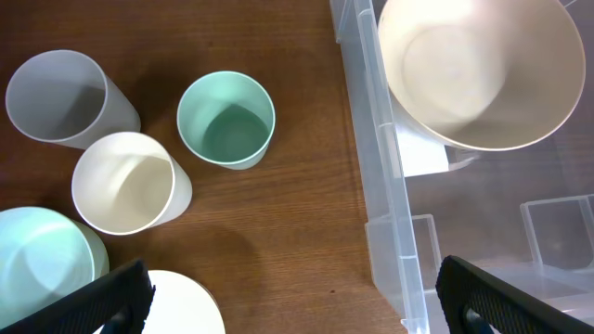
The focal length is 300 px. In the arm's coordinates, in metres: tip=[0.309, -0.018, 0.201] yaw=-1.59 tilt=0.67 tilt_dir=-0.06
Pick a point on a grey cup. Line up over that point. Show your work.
Grey cup: at (60, 97)
Spot straight below the gripper: (288, 246)
Gap right in the image ~ -0.214 m
Gap up in the image ~ 0.131 m
Image right, in the arm's axes = (cos(yaw), sin(yaw)) = (cos(-1.59), sin(-1.59)) = (-0.019, -1.000)
Image up, in the arm's axes = (-sin(yaw), cos(yaw)) = (1.000, -0.019)
Move = gap right * image right + gap up * image up = -0.214 * (-0.019, -1.000) + 0.131 * (1.000, -0.019) = (0.135, 0.212) m
Target = tip + move = (0.309, -0.018) + (0.135, 0.212) = (0.444, 0.194) m
Distance to move = sqrt(0.135**2 + 0.212**2) = 0.251 m
Lined up before moving (within 0.02 m)? 0.251 >= 0.02, so no
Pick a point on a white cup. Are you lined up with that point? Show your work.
White cup: at (125, 181)
Spot straight below the gripper: (288, 246)
Gap right in the image ~ -0.155 m
Gap up in the image ~ 0.058 m
Image right, in the arm's axes = (cos(yaw), sin(yaw)) = (cos(-1.59), sin(-1.59)) = (-0.019, -1.000)
Image up, in the arm's axes = (-sin(yaw), cos(yaw)) = (1.000, -0.019)
Move = gap right * image right + gap up * image up = -0.155 * (-0.019, -1.000) + 0.058 * (1.000, -0.019) = (0.061, 0.154) m
Target = tip + move = (0.309, -0.018) + (0.061, 0.154) = (0.370, 0.136) m
Distance to move = sqrt(0.061**2 + 0.154**2) = 0.166 m
Lined up (within 0.02 m)? 0.166 >= 0.02, so no
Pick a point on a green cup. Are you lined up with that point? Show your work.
Green cup: at (225, 118)
Spot straight below the gripper: (288, 246)
Gap right in the image ~ -0.067 m
Gap up in the image ~ 0.127 m
Image right, in the arm's axes = (cos(yaw), sin(yaw)) = (cos(-1.59), sin(-1.59)) = (-0.019, -1.000)
Image up, in the arm's axes = (-sin(yaw), cos(yaw)) = (1.000, -0.019)
Move = gap right * image right + gap up * image up = -0.067 * (-0.019, -1.000) + 0.127 * (1.000, -0.019) = (0.128, 0.065) m
Target = tip + move = (0.309, -0.018) + (0.128, 0.065) = (0.437, 0.047) m
Distance to move = sqrt(0.128**2 + 0.065**2) = 0.144 m
Lined up (within 0.02 m)? 0.144 >= 0.02, so no
